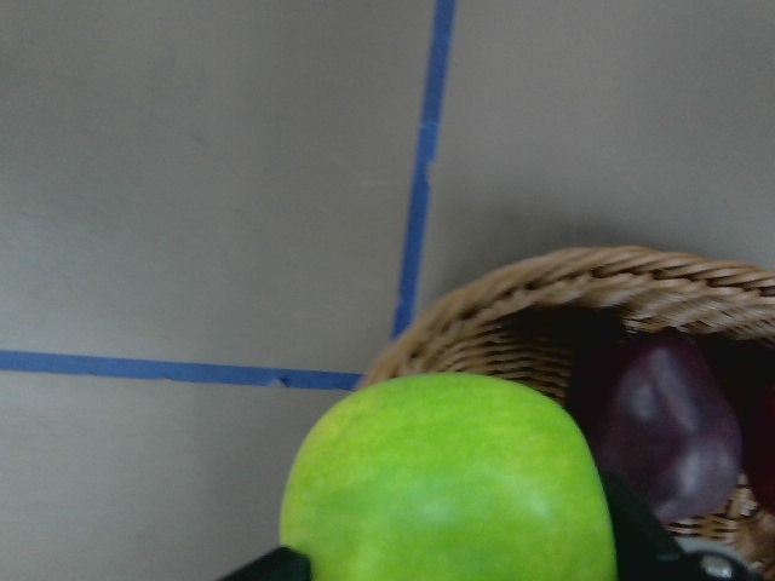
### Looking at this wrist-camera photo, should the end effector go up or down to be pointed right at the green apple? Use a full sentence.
In image space, the end effector points at the green apple after moving up.

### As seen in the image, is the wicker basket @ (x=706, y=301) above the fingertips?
Yes.

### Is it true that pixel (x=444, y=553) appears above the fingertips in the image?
No.

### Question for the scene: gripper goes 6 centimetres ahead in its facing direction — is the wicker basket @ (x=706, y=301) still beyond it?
Yes.

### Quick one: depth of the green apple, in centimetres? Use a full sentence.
The camera's distance to the green apple comes out to 13.3 centimetres.

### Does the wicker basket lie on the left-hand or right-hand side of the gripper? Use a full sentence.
To bring the tool in line with the wicker basket, nudge it right.

